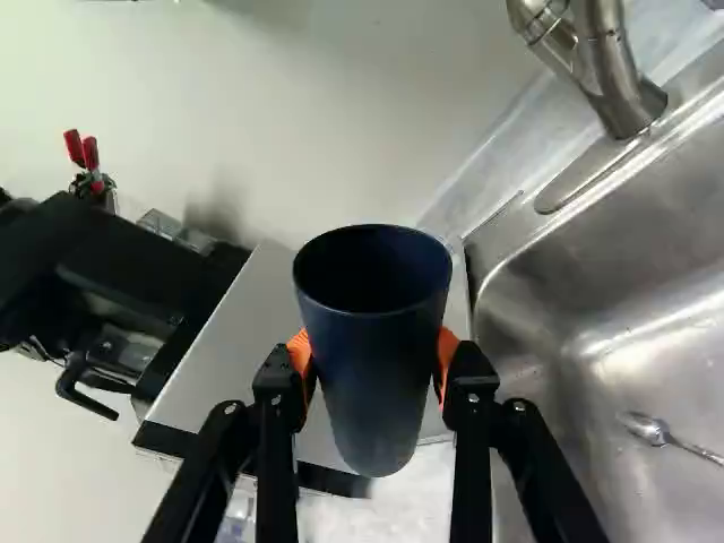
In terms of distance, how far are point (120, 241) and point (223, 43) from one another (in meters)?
0.338

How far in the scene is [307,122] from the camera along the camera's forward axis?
43.7 cm

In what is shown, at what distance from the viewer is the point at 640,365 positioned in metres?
0.354

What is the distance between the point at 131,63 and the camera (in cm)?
41.0

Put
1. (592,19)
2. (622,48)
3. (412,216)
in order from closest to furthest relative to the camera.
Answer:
(592,19)
(622,48)
(412,216)

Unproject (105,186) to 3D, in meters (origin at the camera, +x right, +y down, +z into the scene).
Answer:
(-0.468, -0.169, 0.464)

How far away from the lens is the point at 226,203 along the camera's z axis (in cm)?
58.1

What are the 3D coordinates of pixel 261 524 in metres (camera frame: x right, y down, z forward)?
(-0.033, 0.073, 0.079)

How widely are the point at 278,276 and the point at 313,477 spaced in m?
0.327

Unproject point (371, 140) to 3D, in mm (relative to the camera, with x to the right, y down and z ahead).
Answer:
(0, -232, 442)

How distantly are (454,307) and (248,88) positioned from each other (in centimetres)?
46.3

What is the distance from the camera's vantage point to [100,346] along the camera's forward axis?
0.468m

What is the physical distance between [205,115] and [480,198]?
487 mm

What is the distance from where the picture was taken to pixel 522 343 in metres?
0.393

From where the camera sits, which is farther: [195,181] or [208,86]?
[195,181]

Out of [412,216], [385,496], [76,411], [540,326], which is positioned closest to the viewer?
[385,496]

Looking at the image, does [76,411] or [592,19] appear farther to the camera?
[76,411]

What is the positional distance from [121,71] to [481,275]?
662 millimetres

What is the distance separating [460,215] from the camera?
1.584 ft

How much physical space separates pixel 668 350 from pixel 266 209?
70.0 centimetres

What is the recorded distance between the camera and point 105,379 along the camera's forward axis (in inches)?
19.61

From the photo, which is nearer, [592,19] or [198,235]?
[592,19]

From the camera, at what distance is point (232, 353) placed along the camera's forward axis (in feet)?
1.300
